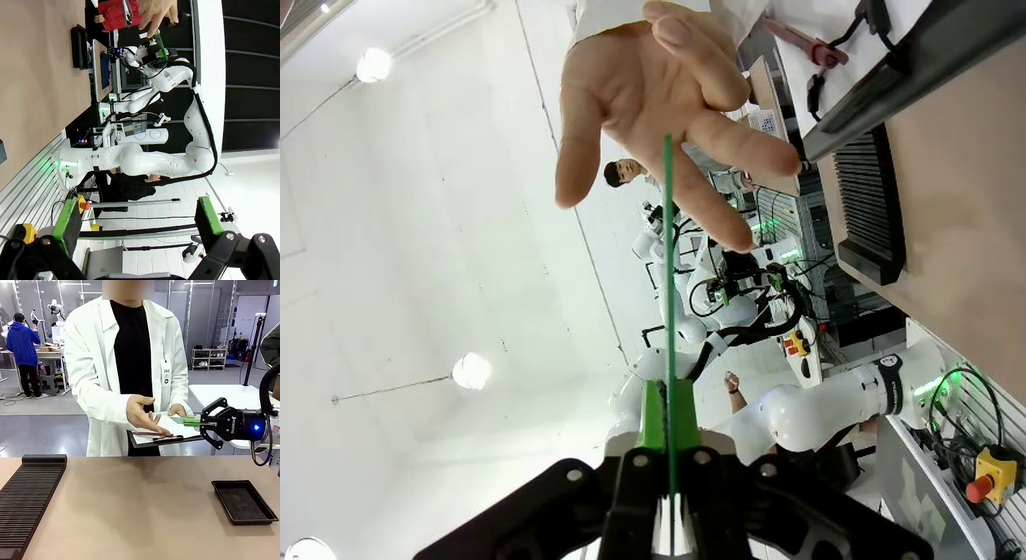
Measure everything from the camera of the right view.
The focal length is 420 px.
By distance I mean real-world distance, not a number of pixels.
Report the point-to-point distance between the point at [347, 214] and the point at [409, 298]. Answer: about 1.44 meters
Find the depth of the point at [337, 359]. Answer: about 3.86 meters
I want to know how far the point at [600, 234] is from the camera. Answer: about 4.88 meters
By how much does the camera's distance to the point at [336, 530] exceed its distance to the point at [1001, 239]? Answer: about 2.69 meters
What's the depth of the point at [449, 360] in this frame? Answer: about 5.38 meters
